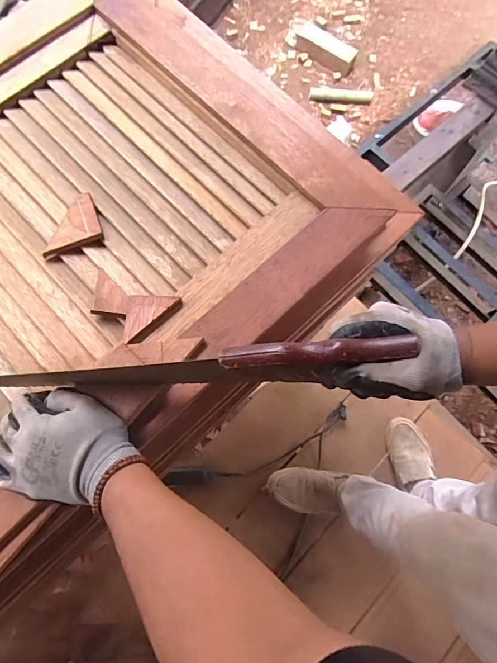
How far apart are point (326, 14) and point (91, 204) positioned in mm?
2525

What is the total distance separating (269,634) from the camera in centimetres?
22.9

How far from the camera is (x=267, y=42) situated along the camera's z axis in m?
2.289

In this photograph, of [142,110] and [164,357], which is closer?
[164,357]

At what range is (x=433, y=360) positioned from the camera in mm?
317

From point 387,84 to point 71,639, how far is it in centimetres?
272.6

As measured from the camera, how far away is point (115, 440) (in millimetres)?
383

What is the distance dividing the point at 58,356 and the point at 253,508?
810 millimetres

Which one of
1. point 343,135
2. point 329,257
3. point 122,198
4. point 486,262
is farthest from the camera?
point 343,135

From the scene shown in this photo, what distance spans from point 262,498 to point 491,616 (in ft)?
2.298

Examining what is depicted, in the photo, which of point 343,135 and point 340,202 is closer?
point 340,202

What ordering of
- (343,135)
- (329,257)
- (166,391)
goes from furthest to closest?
(343,135)
(329,257)
(166,391)

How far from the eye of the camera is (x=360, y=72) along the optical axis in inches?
87.89

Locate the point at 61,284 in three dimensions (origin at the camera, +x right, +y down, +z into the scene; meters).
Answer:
(-0.236, -0.059, 0.506)

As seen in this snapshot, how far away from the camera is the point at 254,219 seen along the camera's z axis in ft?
1.728

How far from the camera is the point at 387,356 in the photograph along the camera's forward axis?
32.2 cm

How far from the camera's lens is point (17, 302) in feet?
1.636

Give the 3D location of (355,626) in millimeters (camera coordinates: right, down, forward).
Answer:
(262, 723, 987)

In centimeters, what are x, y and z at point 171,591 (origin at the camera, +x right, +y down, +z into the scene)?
(-5.0, 16.8, 26.0)

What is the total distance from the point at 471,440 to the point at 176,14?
1210 mm

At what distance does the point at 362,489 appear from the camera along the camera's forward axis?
3.104 ft

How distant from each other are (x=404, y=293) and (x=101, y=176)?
1166mm

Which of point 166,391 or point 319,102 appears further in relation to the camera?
point 319,102
